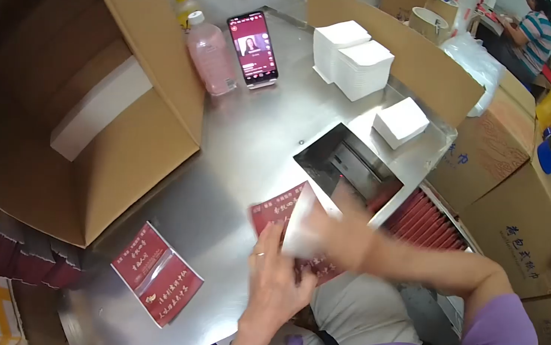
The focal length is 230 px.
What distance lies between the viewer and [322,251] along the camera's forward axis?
26.6 cm

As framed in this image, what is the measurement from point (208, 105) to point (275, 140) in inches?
8.37

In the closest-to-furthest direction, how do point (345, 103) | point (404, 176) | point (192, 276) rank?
point (192, 276)
point (404, 176)
point (345, 103)

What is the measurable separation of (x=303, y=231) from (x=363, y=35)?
0.402m

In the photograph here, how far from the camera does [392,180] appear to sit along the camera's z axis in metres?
0.426

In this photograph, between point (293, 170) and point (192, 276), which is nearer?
point (192, 276)

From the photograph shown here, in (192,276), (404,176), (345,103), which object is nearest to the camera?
(192,276)

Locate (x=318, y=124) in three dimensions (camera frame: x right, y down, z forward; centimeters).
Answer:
(8.4, -9.4, 43.9)

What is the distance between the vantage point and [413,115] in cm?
37.6

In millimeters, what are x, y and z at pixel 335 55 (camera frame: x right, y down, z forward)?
(121, -232, 403)

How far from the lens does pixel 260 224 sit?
36.4 cm

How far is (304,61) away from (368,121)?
227 millimetres

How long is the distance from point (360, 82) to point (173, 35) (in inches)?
14.76

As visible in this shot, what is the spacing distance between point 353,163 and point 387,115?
202mm

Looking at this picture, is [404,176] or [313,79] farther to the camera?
[313,79]

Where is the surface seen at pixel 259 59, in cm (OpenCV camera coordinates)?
(-3.2, -24.1, 44.7)

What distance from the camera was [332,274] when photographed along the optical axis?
0.319m

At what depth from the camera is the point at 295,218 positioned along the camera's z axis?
0.292 metres

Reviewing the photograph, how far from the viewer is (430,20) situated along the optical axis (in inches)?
14.05

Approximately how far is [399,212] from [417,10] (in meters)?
0.487

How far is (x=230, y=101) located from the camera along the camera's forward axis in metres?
0.518

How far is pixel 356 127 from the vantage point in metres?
0.430
